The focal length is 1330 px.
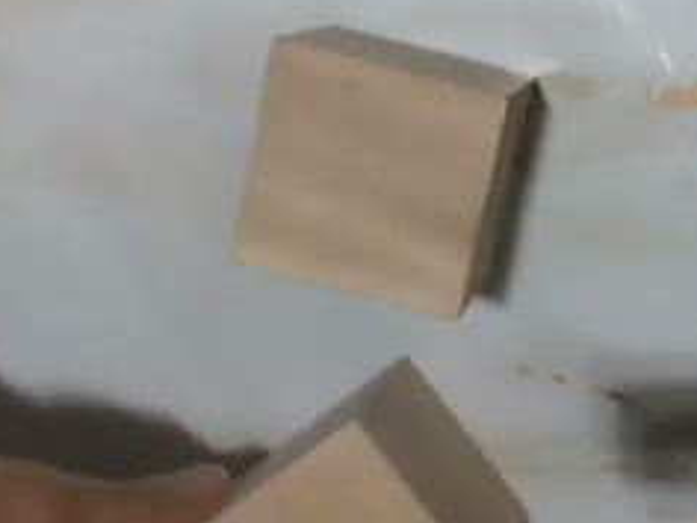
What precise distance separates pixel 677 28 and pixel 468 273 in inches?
3.82

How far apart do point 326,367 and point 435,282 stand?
0.085 metres

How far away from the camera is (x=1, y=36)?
1.350ft

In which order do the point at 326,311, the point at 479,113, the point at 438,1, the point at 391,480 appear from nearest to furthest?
1. the point at 479,113
2. the point at 391,480
3. the point at 438,1
4. the point at 326,311

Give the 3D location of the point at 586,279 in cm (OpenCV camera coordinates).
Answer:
(6.9, 0.5, 38.2)

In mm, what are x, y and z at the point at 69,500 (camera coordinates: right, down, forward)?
(-65, 57, 331)

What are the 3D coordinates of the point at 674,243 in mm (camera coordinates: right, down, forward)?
(93, -5, 373)

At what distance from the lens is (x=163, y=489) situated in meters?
0.364

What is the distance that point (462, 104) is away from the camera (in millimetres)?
321

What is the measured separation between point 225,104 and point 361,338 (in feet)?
0.261

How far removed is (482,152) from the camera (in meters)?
0.322

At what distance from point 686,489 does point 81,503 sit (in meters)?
0.171

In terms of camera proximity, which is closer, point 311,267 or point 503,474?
point 311,267

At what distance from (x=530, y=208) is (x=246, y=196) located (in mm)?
88

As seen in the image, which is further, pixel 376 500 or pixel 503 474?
pixel 503 474

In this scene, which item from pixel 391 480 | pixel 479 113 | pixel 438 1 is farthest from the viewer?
pixel 438 1

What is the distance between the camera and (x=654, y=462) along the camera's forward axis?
15.27 inches

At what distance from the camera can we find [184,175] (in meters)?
0.406

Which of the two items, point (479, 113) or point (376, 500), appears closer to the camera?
point (479, 113)

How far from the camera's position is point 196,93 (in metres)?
0.400

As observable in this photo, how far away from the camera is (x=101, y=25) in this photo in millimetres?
403

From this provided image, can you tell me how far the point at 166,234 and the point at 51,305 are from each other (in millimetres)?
44

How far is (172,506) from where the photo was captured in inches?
14.26
